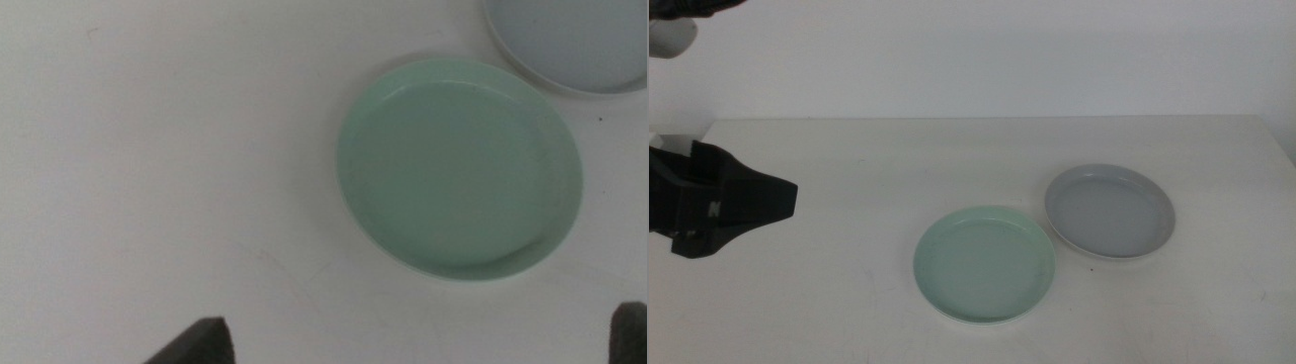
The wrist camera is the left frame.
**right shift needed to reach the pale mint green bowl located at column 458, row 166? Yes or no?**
yes

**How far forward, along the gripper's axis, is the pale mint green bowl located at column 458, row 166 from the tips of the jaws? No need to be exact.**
Close to 34 cm.

